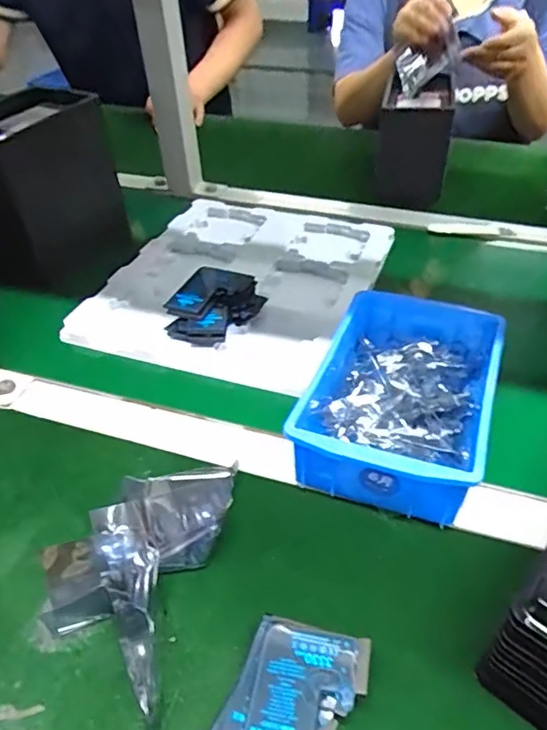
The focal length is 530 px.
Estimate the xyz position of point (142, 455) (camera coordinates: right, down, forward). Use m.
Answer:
(-0.106, 0.074, 0.431)

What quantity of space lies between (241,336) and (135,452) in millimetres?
175

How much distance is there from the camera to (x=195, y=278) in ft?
1.82

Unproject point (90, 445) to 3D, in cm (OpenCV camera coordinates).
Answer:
(-15.2, 6.8, 44.6)

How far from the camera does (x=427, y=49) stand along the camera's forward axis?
0.85 meters

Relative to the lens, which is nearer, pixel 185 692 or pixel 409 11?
pixel 185 692

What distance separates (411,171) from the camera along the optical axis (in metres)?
0.78

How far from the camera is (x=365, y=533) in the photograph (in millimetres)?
364

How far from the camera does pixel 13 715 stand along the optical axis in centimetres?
28.6

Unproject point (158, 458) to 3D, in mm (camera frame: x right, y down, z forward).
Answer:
(-92, 76, 427)

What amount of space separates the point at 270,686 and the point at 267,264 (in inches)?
18.46

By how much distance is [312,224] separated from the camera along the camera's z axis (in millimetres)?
720

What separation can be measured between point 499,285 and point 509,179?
0.813ft

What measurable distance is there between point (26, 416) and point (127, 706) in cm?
27.7

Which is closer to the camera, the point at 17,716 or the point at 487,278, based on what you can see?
the point at 17,716

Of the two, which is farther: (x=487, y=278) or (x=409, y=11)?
(x=409, y=11)

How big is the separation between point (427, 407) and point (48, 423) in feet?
1.06

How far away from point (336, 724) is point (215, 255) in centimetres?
51.9

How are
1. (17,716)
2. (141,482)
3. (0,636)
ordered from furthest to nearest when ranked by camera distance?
(141,482), (0,636), (17,716)

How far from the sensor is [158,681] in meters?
0.30

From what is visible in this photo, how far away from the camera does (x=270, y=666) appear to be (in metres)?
0.28

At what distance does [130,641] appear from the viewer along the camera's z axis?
31.4 centimetres

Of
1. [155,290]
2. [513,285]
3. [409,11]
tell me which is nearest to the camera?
[155,290]
